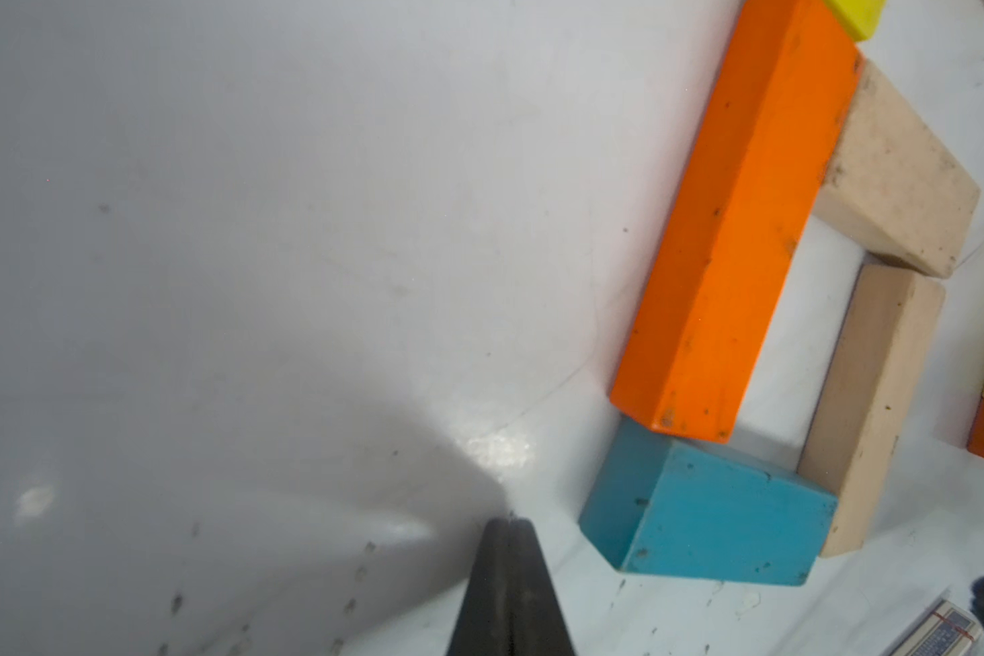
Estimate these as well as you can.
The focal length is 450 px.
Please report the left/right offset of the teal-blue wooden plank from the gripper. right by 0.046 m
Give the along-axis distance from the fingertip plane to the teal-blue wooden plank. 0.009 m
